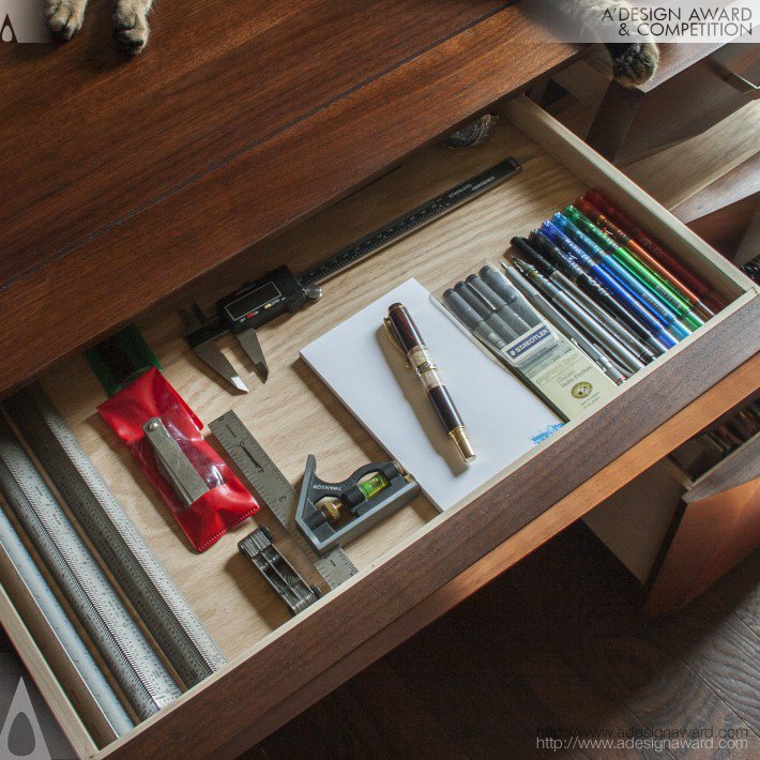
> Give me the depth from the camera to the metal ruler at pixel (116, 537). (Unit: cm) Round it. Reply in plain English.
About 91cm.
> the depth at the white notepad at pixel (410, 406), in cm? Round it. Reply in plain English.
The depth is 96cm.
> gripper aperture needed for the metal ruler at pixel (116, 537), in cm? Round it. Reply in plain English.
Around 3cm, I'd say.
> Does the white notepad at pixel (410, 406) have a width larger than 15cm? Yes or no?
no
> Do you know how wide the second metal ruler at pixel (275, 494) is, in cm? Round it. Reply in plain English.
Close to 2cm.
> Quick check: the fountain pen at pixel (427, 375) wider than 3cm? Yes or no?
no
